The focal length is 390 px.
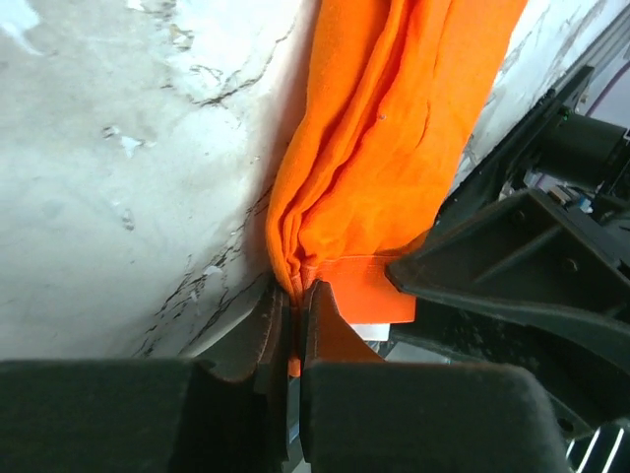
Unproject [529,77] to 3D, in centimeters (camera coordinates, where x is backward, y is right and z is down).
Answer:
(-27.4, 15.1, -11.8)

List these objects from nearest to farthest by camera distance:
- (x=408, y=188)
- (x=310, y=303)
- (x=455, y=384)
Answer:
1. (x=455, y=384)
2. (x=310, y=303)
3. (x=408, y=188)

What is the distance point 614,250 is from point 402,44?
0.131 m

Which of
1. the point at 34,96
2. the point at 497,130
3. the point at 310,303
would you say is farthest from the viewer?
the point at 497,130

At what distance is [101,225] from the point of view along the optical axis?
0.085 meters

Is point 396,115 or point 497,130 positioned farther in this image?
point 497,130

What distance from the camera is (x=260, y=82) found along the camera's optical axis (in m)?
0.099

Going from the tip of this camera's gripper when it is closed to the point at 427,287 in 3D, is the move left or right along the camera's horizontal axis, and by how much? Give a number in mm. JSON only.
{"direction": "right", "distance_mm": 51}

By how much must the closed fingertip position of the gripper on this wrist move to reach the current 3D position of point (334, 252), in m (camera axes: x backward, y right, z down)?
(-0.004, 0.013, -0.014)

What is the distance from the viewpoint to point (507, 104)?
265 millimetres

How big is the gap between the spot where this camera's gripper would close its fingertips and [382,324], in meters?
0.046

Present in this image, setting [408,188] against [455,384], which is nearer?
[455,384]

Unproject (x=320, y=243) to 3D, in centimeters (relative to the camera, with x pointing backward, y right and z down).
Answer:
(-14.2, 0.1, 0.1)

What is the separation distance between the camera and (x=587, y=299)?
160 mm

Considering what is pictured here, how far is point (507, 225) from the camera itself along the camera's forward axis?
0.589ft

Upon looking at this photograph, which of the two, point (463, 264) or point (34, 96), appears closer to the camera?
point (34, 96)

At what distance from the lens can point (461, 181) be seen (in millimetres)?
272

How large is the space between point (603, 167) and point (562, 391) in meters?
0.251

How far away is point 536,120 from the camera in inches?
13.76

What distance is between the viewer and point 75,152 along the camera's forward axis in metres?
0.074

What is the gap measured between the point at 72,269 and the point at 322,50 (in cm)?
8.3

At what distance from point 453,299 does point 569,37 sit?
0.280 m

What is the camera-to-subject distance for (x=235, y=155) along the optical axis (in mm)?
105

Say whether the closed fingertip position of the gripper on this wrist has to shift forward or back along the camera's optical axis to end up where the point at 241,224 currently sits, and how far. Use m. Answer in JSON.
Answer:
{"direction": "back", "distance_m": 0.029}

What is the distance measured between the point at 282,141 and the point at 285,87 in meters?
0.016

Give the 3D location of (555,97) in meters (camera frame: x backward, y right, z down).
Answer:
(-0.365, 0.227, -0.138)

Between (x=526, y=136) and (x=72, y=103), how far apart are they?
1.186 ft
